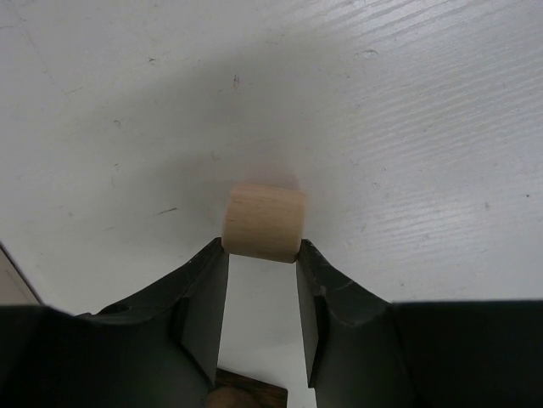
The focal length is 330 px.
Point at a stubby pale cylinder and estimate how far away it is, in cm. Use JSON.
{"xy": [265, 218], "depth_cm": 12.0}
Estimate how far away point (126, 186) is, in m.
0.153
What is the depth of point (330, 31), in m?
0.117
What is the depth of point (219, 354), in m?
0.192
